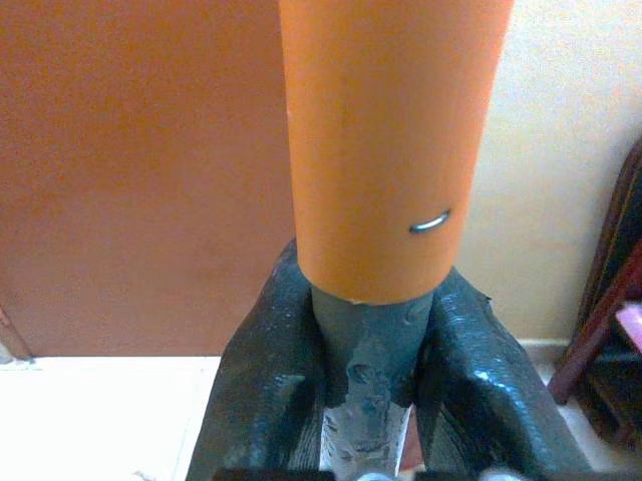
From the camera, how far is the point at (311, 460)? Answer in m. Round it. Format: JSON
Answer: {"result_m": 0.07}
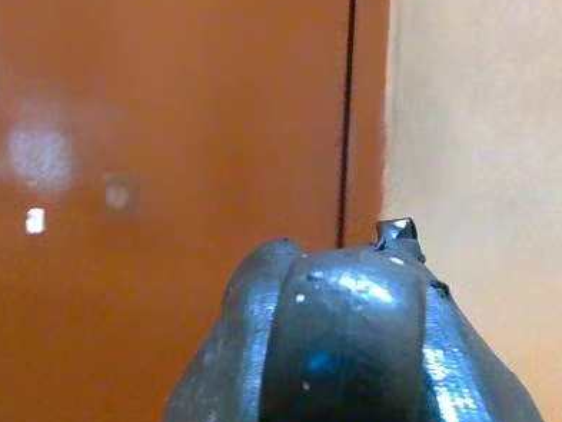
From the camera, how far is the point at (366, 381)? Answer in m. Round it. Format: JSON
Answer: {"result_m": 0.06}
